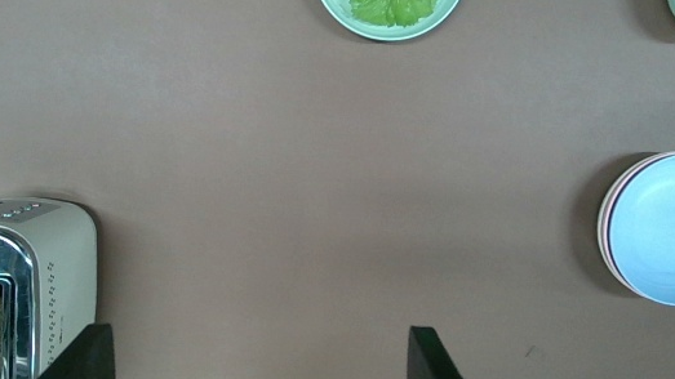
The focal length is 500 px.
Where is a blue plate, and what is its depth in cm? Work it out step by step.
Pixel: (664, 227)
Edge pixels: (654, 163), (654, 299)
Size in pixels = 299 - 163 = 136 px
True size ≈ 18.1 cm
Distance = focal length · true size / size in pixels = 500 · 18.1 / 136 = 66.5 cm
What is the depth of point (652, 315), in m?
0.689
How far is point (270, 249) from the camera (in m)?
0.674
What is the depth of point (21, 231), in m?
0.505
